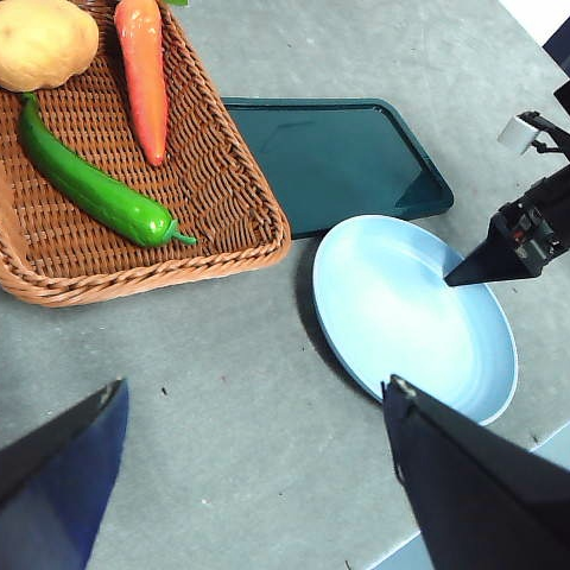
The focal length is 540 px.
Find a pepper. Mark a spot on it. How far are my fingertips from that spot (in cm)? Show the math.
Where the fingertips would meet: at (257, 394), depth ≈ 13.3 cm
Pepper: at (89, 177), depth ≈ 35.8 cm
Forward = object depth - fingertip depth = 35.8 - 13.3 = 22.5 cm
Right of the fingertips ≈ -11.1 cm
Down from the fingertips ≈ -9.8 cm
Total distance = √(forward² + right² + down²) = √(22.5² + (-11.1)² + (-9.8)²) = 26.9 cm
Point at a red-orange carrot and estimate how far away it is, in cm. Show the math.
Position in the image: (145, 77)
Edges: (127, 84), (164, 81)
Size in pixels = √((164 - 127)² + (84 - 81)²) = 37 px
Physical size ≈ 2.9 cm
Depth = focal length × physical size / size in pixels = 540 × 2.9 / 37 = 42.3 cm
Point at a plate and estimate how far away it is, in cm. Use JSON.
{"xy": [416, 315], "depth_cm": 46.3}
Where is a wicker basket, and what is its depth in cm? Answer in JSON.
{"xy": [246, 200], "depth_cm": 39.7}
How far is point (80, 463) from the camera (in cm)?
10.1
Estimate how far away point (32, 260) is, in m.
0.34
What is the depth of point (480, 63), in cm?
79.8
